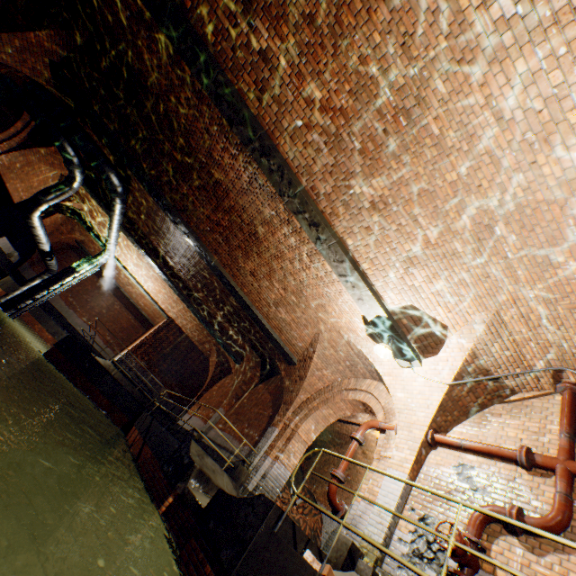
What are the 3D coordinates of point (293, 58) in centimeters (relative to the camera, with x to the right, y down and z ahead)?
(9, -368, 463)

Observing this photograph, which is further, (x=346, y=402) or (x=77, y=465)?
(x=77, y=465)

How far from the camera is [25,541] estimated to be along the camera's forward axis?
876 cm

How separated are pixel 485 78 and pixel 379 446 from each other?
23.8 ft

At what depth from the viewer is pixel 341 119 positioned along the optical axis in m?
4.78

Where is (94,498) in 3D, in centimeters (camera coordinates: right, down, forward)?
(-617, 672, 920)

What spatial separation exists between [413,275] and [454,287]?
749mm

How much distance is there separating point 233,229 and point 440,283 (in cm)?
578

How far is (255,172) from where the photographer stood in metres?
6.44

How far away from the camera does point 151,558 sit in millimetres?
5543

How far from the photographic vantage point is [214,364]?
17.9 meters

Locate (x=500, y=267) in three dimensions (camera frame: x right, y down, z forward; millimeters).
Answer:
(3505, -333, 4742)

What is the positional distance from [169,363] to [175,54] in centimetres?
1563

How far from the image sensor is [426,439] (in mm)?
6098

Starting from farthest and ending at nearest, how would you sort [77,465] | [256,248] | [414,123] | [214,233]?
[77,465], [214,233], [256,248], [414,123]

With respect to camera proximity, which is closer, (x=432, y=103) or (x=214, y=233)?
(x=432, y=103)

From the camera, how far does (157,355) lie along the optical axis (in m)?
17.1

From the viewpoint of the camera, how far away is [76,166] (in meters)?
10.9

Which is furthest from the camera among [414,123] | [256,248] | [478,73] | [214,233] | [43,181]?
[43,181]

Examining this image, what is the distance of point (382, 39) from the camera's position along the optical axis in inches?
153

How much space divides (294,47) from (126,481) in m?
11.6

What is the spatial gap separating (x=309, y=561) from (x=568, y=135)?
6077 millimetres

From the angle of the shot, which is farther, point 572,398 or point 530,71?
point 572,398
